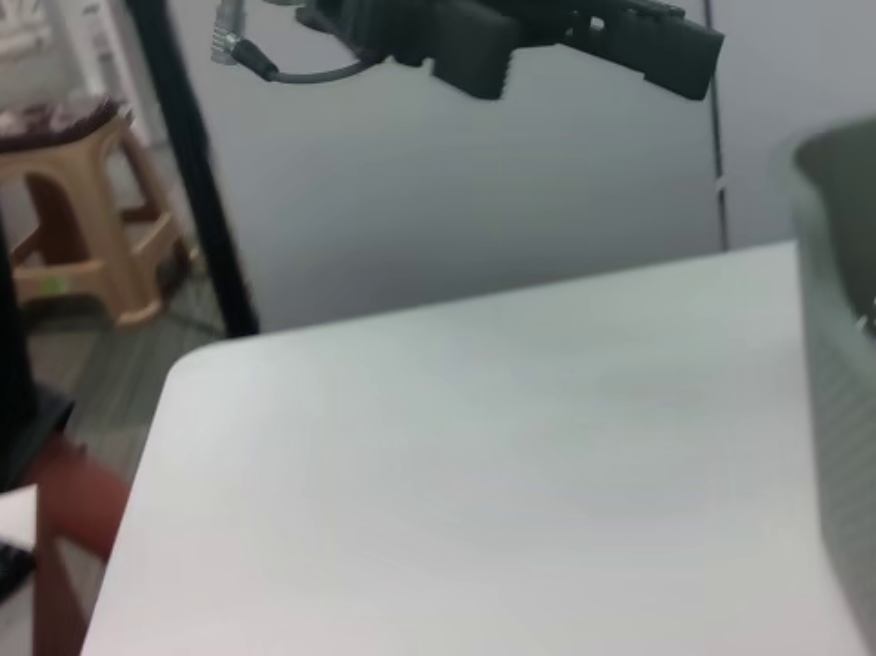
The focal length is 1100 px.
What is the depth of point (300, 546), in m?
0.56
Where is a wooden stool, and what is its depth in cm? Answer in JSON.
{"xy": [59, 148], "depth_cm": 227.9}
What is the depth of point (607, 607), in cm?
48.4
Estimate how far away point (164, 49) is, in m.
0.99
